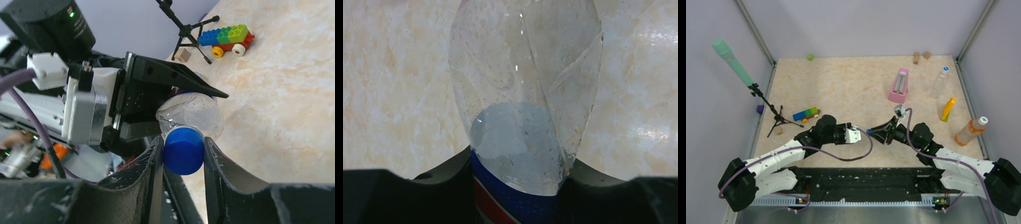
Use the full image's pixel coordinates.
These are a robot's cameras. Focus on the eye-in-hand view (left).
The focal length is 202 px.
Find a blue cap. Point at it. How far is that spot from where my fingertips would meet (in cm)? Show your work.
Where the fingertips would meet: at (185, 141), depth ≈ 14.9 cm
Blue cap: at (183, 151), depth ≈ 13.3 cm
Ahead = object depth − fingertip depth = 13.3 − 14.9 = -1.6 cm
Right of the fingertips ≈ -0.1 cm
Down from the fingertips ≈ 0.5 cm
Total distance = √(ahead² + right² + down²) = √((-1.6)² + (-0.1)² + 0.5²) = 1.7 cm
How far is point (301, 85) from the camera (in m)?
0.318
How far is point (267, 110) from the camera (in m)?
0.334
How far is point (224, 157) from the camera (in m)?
0.103
